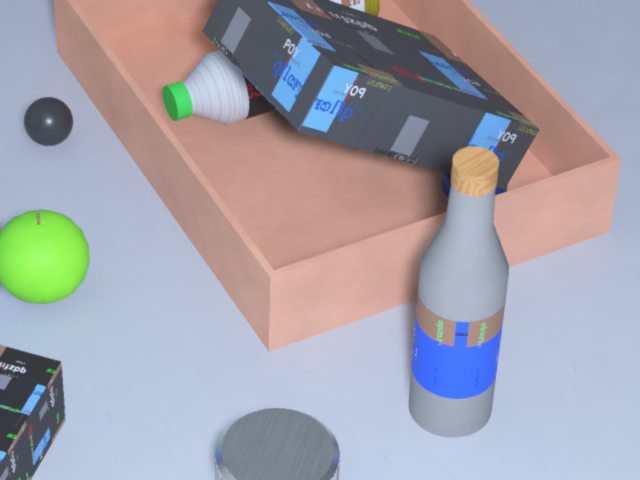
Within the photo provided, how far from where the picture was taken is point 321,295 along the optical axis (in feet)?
5.114

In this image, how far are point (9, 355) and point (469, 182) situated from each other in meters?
0.347

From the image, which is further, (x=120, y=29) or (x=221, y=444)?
(x=120, y=29)

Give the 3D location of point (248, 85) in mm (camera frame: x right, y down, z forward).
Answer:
(-58, -124, 1722)

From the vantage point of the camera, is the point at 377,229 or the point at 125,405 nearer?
the point at 125,405

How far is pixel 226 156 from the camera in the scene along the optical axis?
1.728m

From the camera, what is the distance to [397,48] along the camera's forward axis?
1659mm

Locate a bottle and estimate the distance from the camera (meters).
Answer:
(460,306), 1.426 meters

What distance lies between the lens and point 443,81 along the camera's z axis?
1.637m

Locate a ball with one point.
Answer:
(48,121)

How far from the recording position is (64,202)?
1.685 m

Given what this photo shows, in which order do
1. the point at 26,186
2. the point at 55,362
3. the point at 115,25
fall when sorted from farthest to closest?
1. the point at 115,25
2. the point at 26,186
3. the point at 55,362

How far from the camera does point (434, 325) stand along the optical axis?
1.447 m

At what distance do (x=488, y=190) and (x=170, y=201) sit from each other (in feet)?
1.210

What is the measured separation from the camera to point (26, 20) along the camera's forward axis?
6.100 ft

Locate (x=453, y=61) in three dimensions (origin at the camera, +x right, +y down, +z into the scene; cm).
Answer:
(10.7, -14.3, 171.5)

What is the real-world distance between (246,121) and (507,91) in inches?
8.49

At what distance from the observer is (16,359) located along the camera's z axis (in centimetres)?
147.1

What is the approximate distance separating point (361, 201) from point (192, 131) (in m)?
0.160
